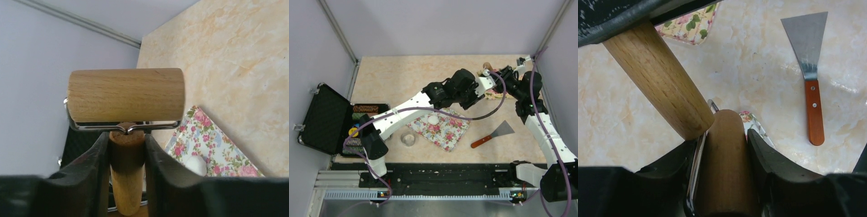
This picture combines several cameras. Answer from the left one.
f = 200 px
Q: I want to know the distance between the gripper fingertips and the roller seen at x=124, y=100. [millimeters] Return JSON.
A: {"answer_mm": 52}
